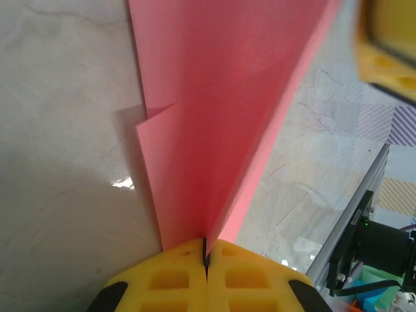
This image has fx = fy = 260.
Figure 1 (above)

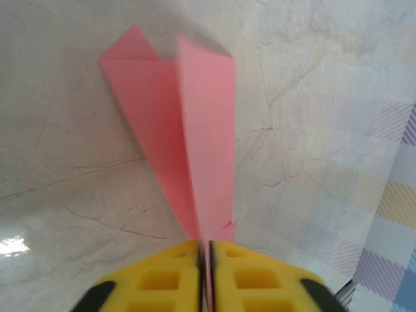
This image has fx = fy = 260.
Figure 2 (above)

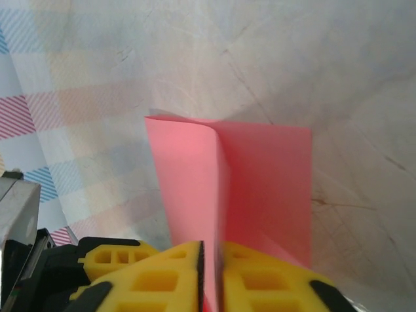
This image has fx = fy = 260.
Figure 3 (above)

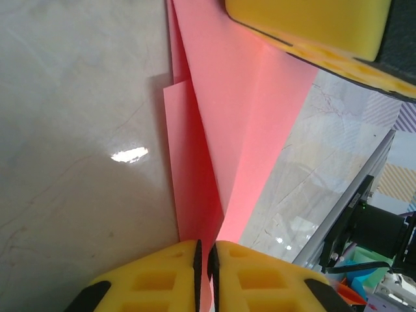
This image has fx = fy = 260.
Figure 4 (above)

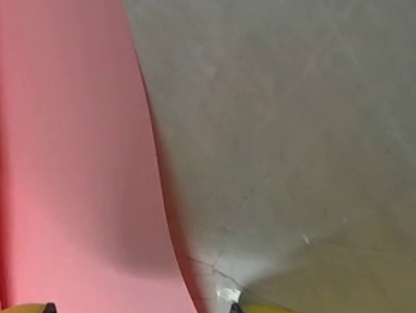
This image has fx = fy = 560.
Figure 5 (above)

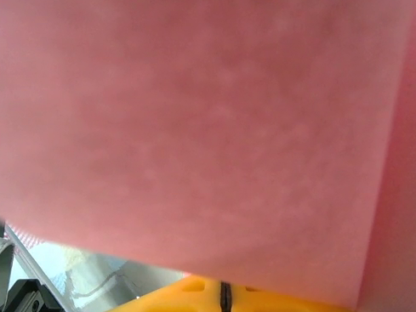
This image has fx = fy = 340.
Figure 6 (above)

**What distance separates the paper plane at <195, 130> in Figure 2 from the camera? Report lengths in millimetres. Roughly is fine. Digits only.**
140

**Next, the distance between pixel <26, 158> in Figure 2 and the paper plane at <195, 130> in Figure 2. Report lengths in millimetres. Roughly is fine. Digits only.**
78

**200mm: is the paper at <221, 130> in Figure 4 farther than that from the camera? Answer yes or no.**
No

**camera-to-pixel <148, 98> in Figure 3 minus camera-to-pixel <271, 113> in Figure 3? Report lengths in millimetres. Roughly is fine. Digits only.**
57

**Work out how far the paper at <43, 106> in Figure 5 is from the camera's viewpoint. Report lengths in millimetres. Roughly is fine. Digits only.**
94

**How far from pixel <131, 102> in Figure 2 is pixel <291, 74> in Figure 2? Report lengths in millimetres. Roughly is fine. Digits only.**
128

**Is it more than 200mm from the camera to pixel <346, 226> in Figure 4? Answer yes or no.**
Yes

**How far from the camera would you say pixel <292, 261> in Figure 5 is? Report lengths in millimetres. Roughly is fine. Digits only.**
82

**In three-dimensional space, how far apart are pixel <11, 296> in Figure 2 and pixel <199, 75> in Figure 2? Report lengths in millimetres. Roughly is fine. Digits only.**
125

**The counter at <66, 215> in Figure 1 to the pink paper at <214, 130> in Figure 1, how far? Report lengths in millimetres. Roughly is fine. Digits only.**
49

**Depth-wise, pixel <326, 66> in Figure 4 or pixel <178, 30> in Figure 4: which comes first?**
pixel <178, 30> in Figure 4

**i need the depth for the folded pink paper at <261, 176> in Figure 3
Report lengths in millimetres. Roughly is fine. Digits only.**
94

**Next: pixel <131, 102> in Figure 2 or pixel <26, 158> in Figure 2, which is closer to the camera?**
pixel <26, 158> in Figure 2

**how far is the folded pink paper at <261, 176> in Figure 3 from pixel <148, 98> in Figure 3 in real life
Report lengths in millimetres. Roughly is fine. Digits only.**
78

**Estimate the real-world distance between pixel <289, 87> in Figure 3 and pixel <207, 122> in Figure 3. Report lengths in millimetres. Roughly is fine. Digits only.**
41

